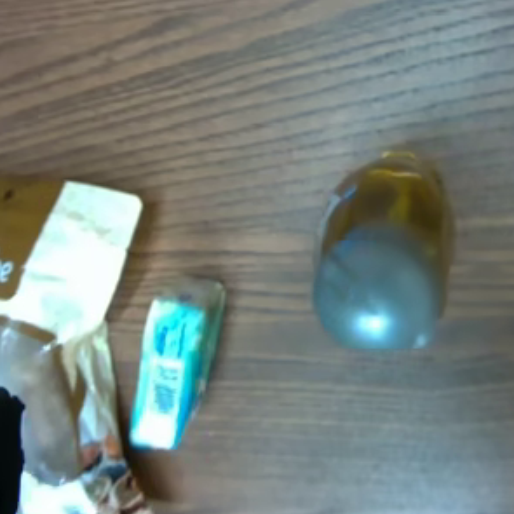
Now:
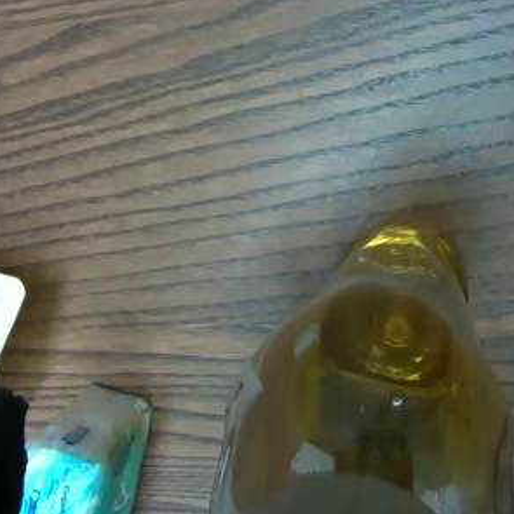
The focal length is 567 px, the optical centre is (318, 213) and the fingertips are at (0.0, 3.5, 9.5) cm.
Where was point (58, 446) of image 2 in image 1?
[176, 301]
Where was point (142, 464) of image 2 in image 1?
[220, 328]
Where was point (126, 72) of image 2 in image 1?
[203, 50]
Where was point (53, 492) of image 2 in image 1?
[176, 327]
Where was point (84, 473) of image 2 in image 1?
[194, 316]
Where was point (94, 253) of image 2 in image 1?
[183, 180]
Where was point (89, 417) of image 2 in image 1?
[189, 288]
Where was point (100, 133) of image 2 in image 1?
[184, 95]
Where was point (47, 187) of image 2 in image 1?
[147, 134]
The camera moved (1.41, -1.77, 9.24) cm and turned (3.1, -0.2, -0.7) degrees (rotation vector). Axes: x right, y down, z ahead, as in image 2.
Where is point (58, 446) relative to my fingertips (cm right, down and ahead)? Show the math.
Same point in image 1: (176, 301)
Lens distortion: small
Corrected for the turn = (176, 301) rotated by (-3.1, 0.2, 0.7) degrees = (175, 331)
Shift in x = 175 - 58 = 117 px
Pixels from centre = 175 - 318 = -143 px
Depth = (focal length * move right - pixels from centre * move ahead) / shift = (567 * 1.41 - (-143) * 9.24) / 117 = (799.47 - (-1321.32)) / 117 = 2120.79 / 117 = 18.1 cm
Right of the camera = (x - centre x) * depth / focal length = (58 - 318) * 18.1 / 567 = -8.3 cm
Down from the camera = (y - centre y) * depth / focal length = (446 - 213) * 18.1 / 567 = 7.4 cm
From the fingertips = (right, down, depth) - fingertips = (-8.3, 7.4, 18.1) - (0.0, 3.5, 9.5) = (-8.3, 3.9, 8.6) cm
Between the fingers? no
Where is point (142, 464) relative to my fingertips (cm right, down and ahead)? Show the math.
Same point in image 1: (220, 328)
Lens distortion: small
Corrected for the turn = (220, 328) rotated by (-3.1, 0.2, 0.7) degrees = (219, 359)
Shift in y = 359 - 464 = -105 px
Pixels from centre = 359 - 213 = 146 px
Depth = (focal length * move down - pixels from centre * move ahead) / shift = (567 * (-1.77) - 146 * 9.24) / (-105) = (-1003.59 - 1349.04) / (-105) = -2352.63 / (-105) = 22.4 cm
Right of the camera = (x - centre x) * depth / focal length = (142 - 318) * 22.4 / 567 = -7.0 cm
Down from the camera = (y - centre y) * depth / focal length = (464 - 213) * 22.4 / 567 = 9.9 cm
From the fingertips = (right, down, depth) - fingertips = (-7.0, 9.9, 22.4) - (0.0, 3.5, 9.5) = (-7.0, 6.4, 12.9) cm
Between the fingers? no
